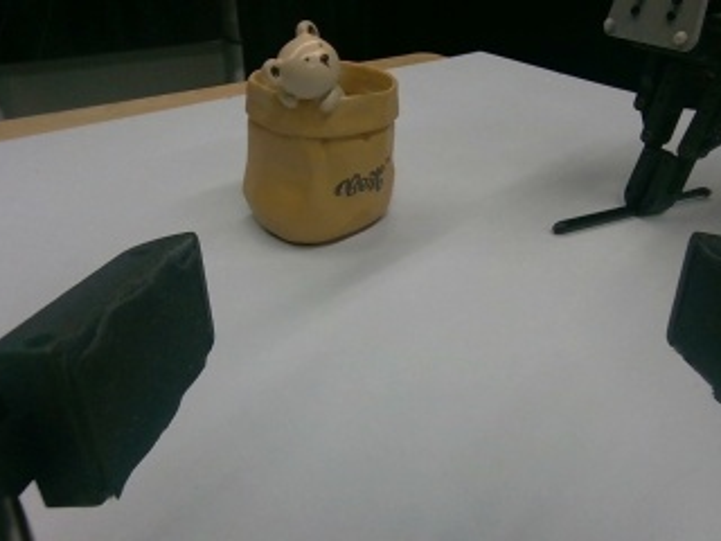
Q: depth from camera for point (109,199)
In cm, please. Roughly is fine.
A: approx. 30 cm
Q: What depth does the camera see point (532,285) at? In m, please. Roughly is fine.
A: approx. 0.25 m
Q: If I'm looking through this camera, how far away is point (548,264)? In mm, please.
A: approx. 262 mm
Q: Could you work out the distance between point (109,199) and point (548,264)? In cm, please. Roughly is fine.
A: approx. 26 cm
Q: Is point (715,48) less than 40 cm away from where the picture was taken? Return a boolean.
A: true
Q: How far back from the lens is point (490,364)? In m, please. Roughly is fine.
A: approx. 0.20 m
